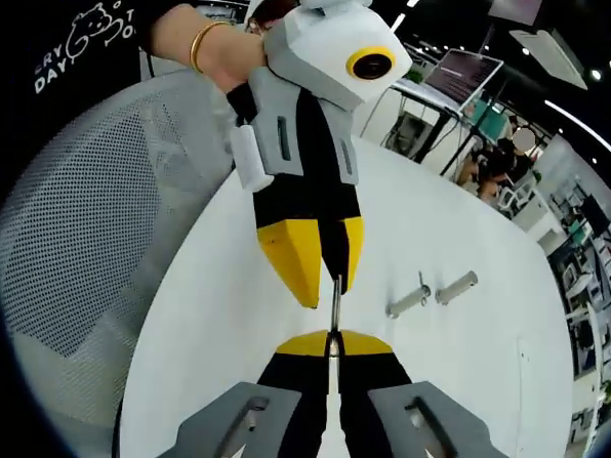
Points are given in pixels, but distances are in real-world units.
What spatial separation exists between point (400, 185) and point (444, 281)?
20.8 cm

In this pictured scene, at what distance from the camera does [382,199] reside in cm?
35.0

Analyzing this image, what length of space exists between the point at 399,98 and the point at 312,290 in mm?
1599

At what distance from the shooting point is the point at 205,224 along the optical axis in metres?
0.236

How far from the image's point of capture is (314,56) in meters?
0.083

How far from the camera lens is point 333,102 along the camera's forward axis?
13.0cm

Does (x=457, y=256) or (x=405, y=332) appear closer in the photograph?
(x=405, y=332)

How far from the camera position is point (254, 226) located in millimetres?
252

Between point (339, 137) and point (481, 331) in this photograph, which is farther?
point (481, 331)

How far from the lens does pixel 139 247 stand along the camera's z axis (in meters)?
0.206

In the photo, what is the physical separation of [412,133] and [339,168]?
93.92 inches

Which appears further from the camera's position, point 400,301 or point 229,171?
point 229,171

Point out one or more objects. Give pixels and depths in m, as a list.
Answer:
- thin metal cotter pin (335, 307): 0.123 m

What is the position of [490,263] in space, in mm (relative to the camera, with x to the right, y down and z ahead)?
(386, 71, 330)

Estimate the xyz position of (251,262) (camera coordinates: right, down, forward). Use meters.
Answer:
(-0.057, 0.035, 0.223)

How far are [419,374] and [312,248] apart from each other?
0.206 meters

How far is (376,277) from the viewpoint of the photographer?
0.812 feet

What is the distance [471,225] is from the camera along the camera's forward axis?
1.289ft
